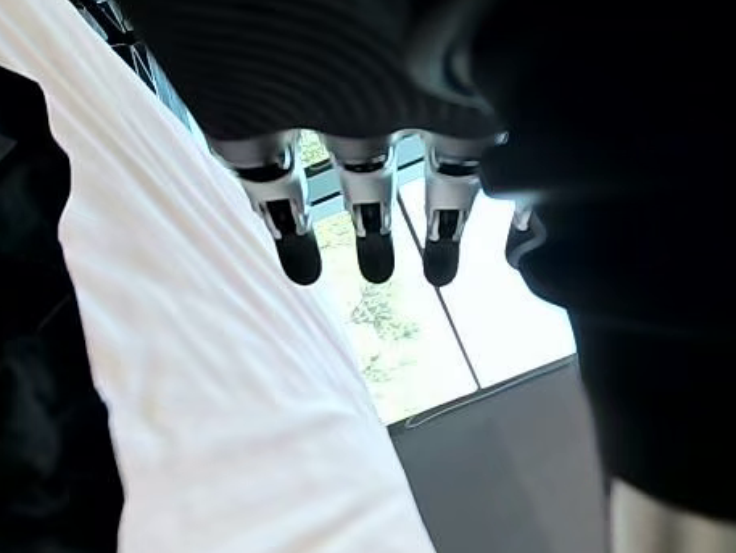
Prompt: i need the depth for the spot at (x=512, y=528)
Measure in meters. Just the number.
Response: 1.492

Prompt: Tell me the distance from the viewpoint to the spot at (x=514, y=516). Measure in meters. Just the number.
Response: 1.500

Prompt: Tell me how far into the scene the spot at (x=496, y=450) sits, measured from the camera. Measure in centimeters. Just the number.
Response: 156.1

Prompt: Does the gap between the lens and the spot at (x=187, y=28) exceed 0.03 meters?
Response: Yes.

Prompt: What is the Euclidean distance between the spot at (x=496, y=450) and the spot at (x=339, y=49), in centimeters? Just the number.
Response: 166.5

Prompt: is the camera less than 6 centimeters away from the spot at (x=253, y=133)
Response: No.

